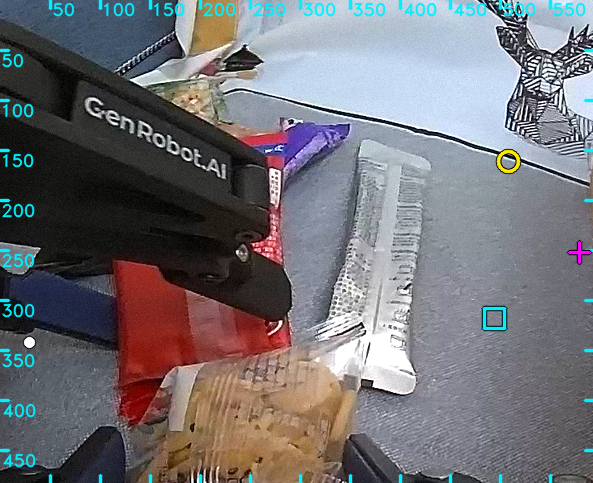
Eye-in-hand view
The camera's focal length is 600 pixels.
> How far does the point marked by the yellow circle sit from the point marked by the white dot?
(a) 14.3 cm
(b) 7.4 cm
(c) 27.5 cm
(c)
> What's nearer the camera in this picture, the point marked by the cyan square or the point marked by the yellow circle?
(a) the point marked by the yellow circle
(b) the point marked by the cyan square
(b)
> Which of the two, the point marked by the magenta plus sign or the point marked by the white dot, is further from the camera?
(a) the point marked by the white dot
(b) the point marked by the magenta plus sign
(b)
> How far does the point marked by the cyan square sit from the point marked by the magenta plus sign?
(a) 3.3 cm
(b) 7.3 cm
(b)
